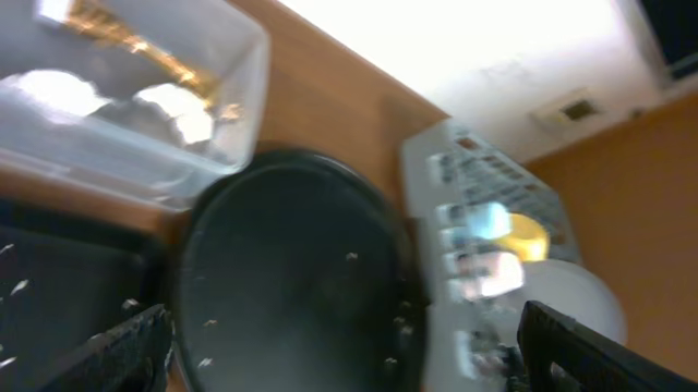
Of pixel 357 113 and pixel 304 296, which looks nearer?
pixel 304 296

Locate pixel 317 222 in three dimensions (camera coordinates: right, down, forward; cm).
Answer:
(-4.2, 3.4, 46.7)

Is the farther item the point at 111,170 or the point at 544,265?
the point at 544,265

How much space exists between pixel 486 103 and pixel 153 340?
2.919 ft

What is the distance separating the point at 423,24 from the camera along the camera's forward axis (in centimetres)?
64.5

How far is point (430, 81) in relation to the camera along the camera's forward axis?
0.775 meters

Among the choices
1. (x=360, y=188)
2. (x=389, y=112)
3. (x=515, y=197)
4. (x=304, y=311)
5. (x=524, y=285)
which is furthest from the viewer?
(x=515, y=197)

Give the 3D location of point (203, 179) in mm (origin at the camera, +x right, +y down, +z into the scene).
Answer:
(-142, -17, 342)

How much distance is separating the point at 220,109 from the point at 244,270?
0.603 feet

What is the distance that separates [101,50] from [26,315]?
24.7cm

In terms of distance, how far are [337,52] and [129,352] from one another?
647mm

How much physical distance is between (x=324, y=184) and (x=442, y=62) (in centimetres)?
41.4

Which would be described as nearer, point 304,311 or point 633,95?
point 304,311

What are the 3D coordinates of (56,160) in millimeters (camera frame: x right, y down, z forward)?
(-242, -30, 289)

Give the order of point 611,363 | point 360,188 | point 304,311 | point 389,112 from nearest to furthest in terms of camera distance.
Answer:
point 611,363 → point 304,311 → point 360,188 → point 389,112

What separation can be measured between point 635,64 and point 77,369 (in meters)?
1.006

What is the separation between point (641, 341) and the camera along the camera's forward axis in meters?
0.783

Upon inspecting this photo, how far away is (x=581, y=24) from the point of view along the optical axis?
65.7 centimetres

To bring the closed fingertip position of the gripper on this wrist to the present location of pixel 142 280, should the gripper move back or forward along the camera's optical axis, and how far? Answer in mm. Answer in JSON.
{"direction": "forward", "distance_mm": 214}

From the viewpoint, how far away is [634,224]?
33.55 inches

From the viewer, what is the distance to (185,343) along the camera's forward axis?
0.312m

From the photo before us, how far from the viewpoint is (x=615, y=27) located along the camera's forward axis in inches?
26.27

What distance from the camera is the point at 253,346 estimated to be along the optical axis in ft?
1.164

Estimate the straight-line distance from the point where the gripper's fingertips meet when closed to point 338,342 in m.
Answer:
0.359

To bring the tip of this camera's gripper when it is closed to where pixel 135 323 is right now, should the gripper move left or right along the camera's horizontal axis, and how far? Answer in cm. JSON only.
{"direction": "left", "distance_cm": 4.8}

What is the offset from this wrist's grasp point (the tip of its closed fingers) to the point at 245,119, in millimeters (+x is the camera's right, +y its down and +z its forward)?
(-96, -106, 235)

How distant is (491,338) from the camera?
47.4 cm
